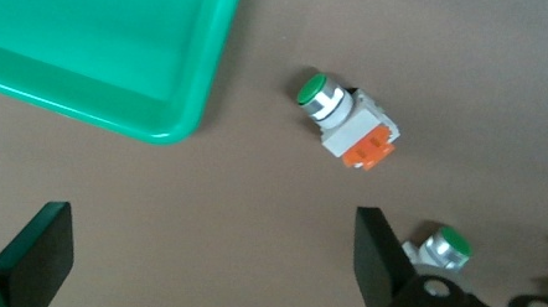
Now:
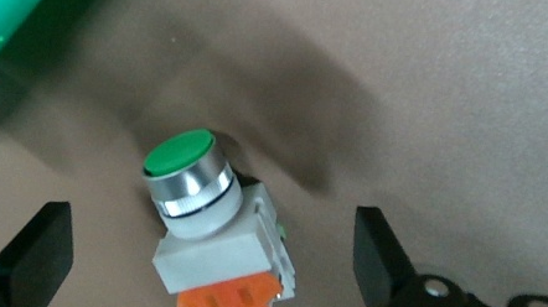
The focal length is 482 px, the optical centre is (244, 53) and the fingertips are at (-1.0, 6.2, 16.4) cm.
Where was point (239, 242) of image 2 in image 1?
[359, 116]
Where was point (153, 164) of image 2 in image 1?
[301, 99]
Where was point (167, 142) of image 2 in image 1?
[304, 86]
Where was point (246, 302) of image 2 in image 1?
[376, 145]
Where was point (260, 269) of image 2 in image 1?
[376, 124]
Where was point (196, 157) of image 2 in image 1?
[321, 87]
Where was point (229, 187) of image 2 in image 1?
[344, 95]
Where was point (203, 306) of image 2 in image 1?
[357, 156]
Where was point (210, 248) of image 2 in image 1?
[347, 126]
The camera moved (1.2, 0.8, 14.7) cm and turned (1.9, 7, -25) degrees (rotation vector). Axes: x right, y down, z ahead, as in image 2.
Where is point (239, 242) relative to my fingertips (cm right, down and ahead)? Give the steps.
Same point in image 1: (359, 116)
Lens distortion: small
With the camera's turn undone = (359, 116) rotated by (-1.9, -7, 25) degrees = (260, 160)
Parallax in y = 160 - 242 = -82 px
Pixels from centre = 160 - 53 = 107 px
Depth = (focal length × move down - pixels from centre × move ahead) / parallax = (482 × 0.8 - 107 × 14.7) / (-82) = (385.6 - 1572.9) / (-82) = -1187.3 / (-82) = 14.5 cm
Right of the camera = (x - centre x) × depth / focal length = (239 - 244) × 14.5 / 482 = -0.2 cm
Down from the camera = (y - centre y) × depth / focal length = (242 - 53) × 14.5 / 482 = 5.7 cm
Offset = (right, down, depth) - fingertips = (-0.2, 5.7, 14.5) - (-1.0, 6.2, 16.4) = (0.8, -0.5, -1.9) cm
Would the fingertips close on that exact spot? yes
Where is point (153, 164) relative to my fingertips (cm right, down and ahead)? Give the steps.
Same point in image 1: (301, 99)
Lens distortion: small
With the camera's turn undone = (301, 99) rotated by (-1.9, -7, 25) degrees = (216, 122)
Parallax in x = 216 - 153 = 63 px
Pixels from centre = 216 - 244 = -28 px
Depth = (focal length × move right - pixels from centre × move ahead) / parallax = (482 × 1.2 - (-28) × 14.7) / 63 = (578.4 - (-411.6)) / 63 = 990 / 63 = 15.7 cm
Right of the camera = (x - centre x) × depth / focal length = (153 - 244) × 15.7 / 482 = -3.0 cm
Down from the camera = (y - centre y) × depth / focal length = (164 - 53) × 15.7 / 482 = 3.6 cm
Offset = (right, down, depth) - fingertips = (-3.0, 3.6, 15.7) - (-1.0, 6.2, 16.4) = (-2.0, -2.6, -0.7) cm
Would the fingertips close on that exact spot? no
